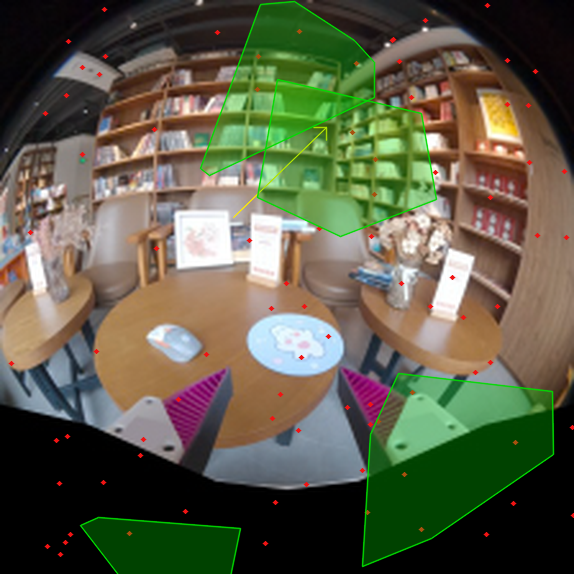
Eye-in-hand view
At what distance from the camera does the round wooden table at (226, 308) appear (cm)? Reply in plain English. The round wooden table at (226, 308) lies at roughly 55.4cm from the camera.
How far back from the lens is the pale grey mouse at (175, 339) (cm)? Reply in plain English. In this image, the depth of the pale grey mouse at (175, 339) is roughly 37.1cm.
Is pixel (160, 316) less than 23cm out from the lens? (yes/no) no
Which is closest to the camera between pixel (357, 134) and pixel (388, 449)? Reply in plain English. Between pixel (357, 134) and pixel (388, 449), the one more in the foreground is pixel (388, 449).
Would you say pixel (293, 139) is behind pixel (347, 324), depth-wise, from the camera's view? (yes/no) yes
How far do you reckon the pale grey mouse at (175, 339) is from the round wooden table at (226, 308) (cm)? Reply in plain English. Measured point to point, the pale grey mouse at (175, 339) and the round wooden table at (226, 308) are 19.6cm apart.
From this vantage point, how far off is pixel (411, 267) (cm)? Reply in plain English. From where the picture was taken, pixel (411, 267) is about 56.8cm away.
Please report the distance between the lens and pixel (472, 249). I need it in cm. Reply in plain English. Relative to the camera, pixel (472, 249) sits at a depth of 156.2cm.
